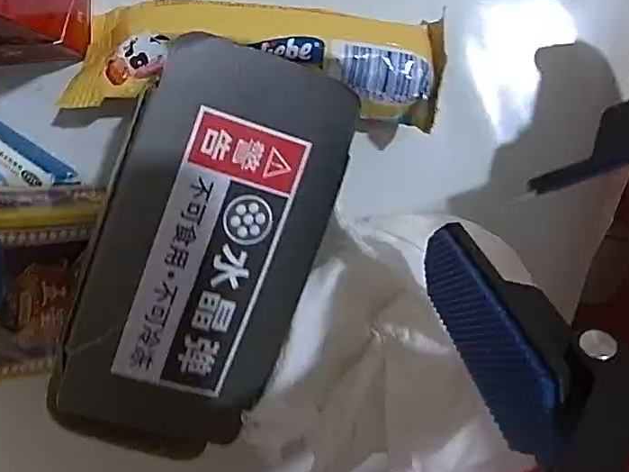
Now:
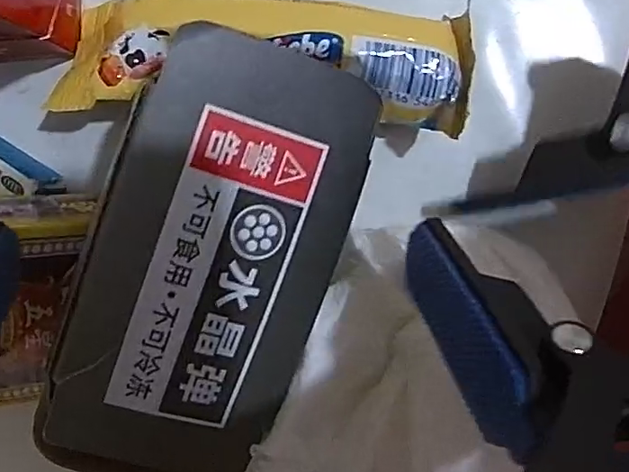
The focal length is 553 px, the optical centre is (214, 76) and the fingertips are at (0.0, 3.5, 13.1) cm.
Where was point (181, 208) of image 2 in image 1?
[179, 198]
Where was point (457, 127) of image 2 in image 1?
[428, 122]
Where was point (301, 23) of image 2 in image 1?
[286, 29]
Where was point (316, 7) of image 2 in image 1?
[301, 14]
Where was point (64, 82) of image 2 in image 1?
[75, 81]
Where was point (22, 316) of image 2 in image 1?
[38, 296]
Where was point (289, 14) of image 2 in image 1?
[276, 20]
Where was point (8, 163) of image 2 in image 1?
[27, 158]
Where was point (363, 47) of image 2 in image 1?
[342, 50]
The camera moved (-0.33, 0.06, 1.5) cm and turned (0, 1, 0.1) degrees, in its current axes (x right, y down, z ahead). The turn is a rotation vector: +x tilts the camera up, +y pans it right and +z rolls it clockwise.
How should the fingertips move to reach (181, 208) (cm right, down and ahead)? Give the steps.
Same point in image 1: (179, 198)
Lens distortion: small
Corrected for the turn = (179, 198) rotated by (0, -1, -0.1) degrees = (170, 198)
Parallax in x = 170 - 181 = -11 px
Pixels from centre = 170 - 214 = -44 px
Depth = (focal length · move right - pixels from centre · move ahead) / parallax = (553 · (-0.33) - (-44) · 1.5) / (-11) = (-182.49 - (-66)) / (-11) = -116.49 / (-11) = 10.6 cm
Right of the camera = (x - centre x) · depth / focal length = (181 - 214) · 10.6 / 553 = -0.6 cm
Down from the camera = (y - centre y) · depth / focal length = (208 - 76) · 10.6 / 553 = 2.5 cm
Offset = (right, down, depth) - fingertips = (-0.6, 2.5, 10.6) - (0.0, 3.5, 13.1) = (-0.6, -1.0, -2.5) cm
Between the fingers? maybe
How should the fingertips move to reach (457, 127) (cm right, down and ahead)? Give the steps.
Same point in image 1: (428, 122)
Lens distortion: too large to triangulate
Depth by eye ≈ 12.1 cm
Right of the camera ≈ 5.7 cm
Down from the camera ≈ 1.2 cm
Offset = (right, down, depth) - fingertips = (5.7, 1.2, 12.1) - (0.0, 3.5, 13.1) = (5.7, -2.3, -1.0) cm
Between the fingers? no
